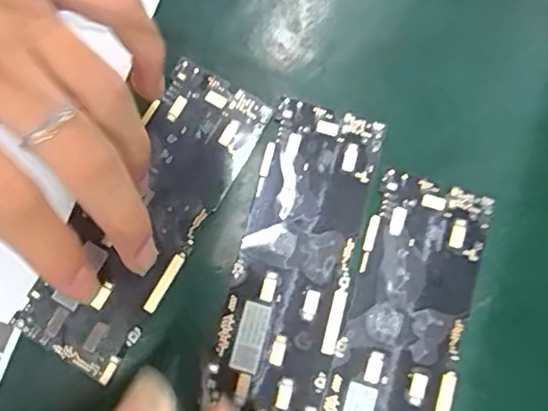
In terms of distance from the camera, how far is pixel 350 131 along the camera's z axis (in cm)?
23.7

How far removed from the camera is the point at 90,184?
0.18 meters

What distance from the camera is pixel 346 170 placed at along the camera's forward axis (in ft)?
0.77

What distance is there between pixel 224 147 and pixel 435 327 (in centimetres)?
10.8

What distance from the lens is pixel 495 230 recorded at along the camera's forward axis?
0.776 ft

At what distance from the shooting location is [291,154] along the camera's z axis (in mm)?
234

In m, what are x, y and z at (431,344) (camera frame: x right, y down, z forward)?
(0.060, 0.053, 0.228)

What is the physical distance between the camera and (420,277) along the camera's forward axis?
0.23 metres

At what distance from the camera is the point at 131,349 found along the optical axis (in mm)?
219

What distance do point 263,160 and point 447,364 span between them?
105mm

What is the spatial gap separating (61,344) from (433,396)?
14.1 cm

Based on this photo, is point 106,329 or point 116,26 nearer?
point 116,26

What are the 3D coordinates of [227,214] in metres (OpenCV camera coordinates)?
(-0.019, 0.003, 0.228)

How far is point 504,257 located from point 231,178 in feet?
0.37

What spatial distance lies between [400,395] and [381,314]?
0.098 ft

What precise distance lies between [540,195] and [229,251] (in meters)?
0.13

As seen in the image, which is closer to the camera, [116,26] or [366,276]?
[116,26]

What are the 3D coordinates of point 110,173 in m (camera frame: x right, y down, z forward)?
(-0.055, -0.011, 0.187)

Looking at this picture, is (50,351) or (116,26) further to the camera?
(50,351)

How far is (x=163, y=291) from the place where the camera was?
22.3cm

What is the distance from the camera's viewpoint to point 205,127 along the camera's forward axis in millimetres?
233
